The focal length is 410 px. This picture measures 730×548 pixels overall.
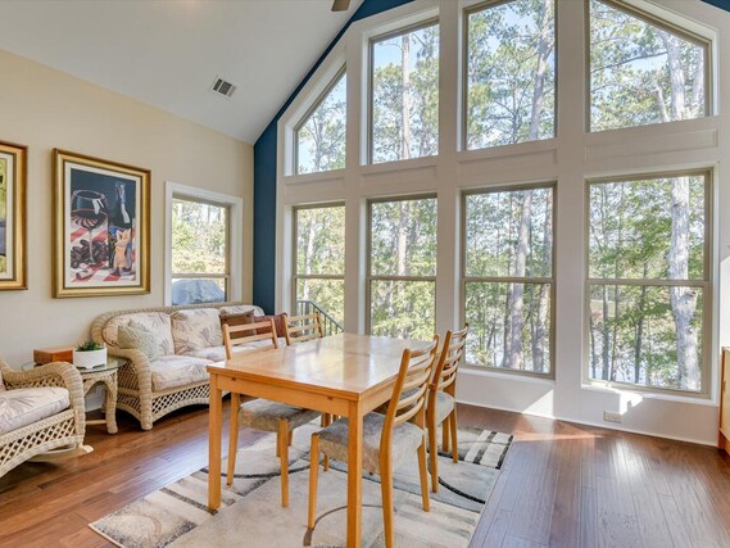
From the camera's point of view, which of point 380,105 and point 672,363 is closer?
point 672,363

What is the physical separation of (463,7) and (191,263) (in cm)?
407

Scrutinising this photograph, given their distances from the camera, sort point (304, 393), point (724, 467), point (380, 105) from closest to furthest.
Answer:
point (304, 393) → point (724, 467) → point (380, 105)

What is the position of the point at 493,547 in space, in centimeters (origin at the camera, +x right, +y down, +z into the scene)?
(61, 129, 196)

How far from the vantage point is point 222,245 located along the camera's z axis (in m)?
5.21

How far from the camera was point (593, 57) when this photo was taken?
3750 mm

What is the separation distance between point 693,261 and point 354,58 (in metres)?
3.91

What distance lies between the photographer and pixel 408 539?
1980 mm

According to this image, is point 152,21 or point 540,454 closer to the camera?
point 540,454

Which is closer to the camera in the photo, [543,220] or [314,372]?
[314,372]

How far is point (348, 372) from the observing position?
2090 millimetres

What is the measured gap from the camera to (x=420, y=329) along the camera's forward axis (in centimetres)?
450

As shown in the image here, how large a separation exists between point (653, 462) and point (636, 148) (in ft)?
7.94

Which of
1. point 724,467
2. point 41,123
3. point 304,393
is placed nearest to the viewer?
point 304,393

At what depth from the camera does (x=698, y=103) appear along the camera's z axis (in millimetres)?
3374

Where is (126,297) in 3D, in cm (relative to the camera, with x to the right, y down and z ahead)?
(-239, 23, 406)

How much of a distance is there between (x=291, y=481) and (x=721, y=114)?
408cm

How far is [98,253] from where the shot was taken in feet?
12.4

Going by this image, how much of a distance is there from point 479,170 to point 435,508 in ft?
9.94

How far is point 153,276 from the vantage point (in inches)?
169

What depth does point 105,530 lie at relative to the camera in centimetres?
199

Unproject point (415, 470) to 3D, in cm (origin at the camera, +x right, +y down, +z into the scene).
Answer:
(32, 127, 267)

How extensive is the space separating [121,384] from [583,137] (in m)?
4.54
